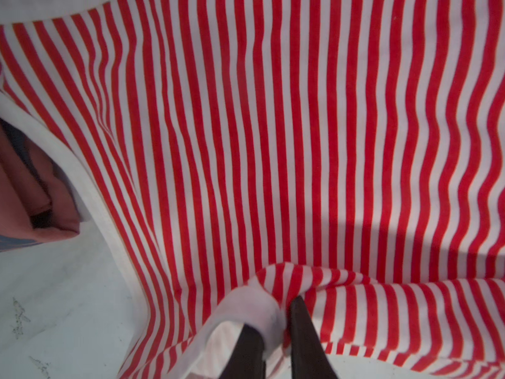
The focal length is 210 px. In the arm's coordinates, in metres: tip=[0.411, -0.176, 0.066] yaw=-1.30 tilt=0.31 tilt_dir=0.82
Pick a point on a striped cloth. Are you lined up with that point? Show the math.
Striped cloth: pixel (368, 138)
Going straight down, the gripper lands at: (278, 310)
Gap right in the picture ≈ 0.043 m
Gap up in the picture ≈ 0.069 m
Picture right, in the arm's axes = (cos(yaw), sin(yaw)) = (cos(-1.30), sin(-1.30)) = (0.267, -0.964)
Picture up, in the arm's axes = (-sin(yaw), cos(yaw)) = (0.964, 0.267)
Move = gap right * picture right + gap up * picture up = 0.043 * (0.267, -0.964) + 0.069 * (0.964, 0.267) = (0.078, -0.023) m
Target = tip + move = (0.411, -0.176) + (0.078, -0.023) = (0.489, -0.199) m
Distance to move = sqrt(0.078^2 + (-0.023)^2) = 0.081 m
Lined up (within 0.02 m)? 0.081 >= 0.02, so no
